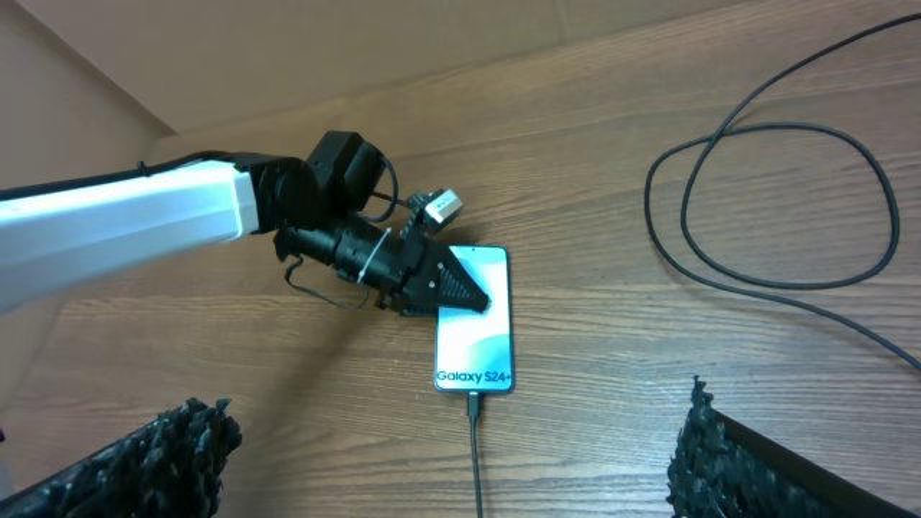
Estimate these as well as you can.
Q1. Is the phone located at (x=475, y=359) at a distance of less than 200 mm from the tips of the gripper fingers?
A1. No

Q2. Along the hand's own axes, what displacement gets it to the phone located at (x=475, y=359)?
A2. Right: 17 mm / down: 209 mm / forward: 303 mm

